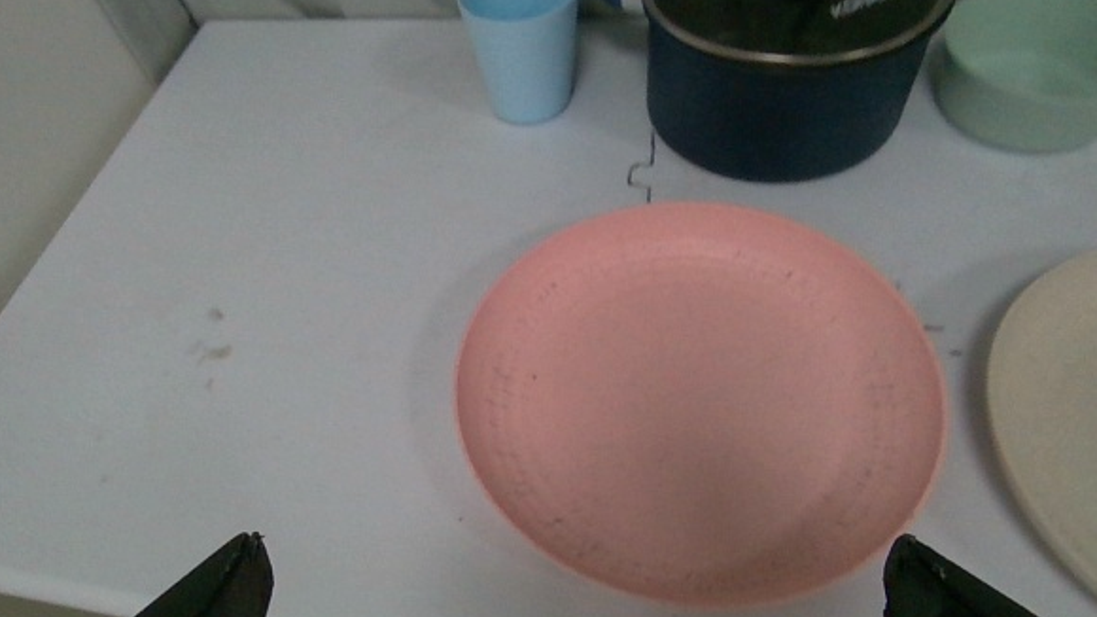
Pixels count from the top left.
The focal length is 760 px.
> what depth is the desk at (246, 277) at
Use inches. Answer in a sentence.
The depth of the desk at (246, 277) is 19.0 inches.
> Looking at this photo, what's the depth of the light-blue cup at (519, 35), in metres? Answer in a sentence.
The light-blue cup at (519, 35) appears at a camera distance of 0.460 metres.
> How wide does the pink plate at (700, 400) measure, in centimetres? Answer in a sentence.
The width across the pink plate at (700, 400) works out to 22.7 centimetres.
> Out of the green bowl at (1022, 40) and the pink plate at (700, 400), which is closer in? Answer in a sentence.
Of the green bowl at (1022, 40) and the pink plate at (700, 400), the one in front from the camera's view is the pink plate.
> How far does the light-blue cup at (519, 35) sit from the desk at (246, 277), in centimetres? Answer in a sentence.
The distance from the desk at (246, 277) to the light-blue cup at (519, 35) is 22.7 centimetres.
